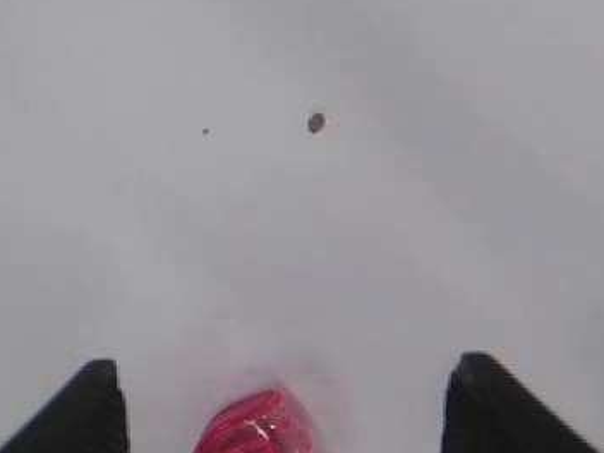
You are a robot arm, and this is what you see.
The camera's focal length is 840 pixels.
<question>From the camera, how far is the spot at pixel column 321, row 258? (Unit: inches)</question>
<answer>11.2</answer>
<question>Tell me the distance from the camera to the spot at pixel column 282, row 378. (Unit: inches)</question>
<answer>11.5</answer>
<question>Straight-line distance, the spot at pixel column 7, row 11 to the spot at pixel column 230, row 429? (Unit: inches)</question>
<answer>6.3</answer>
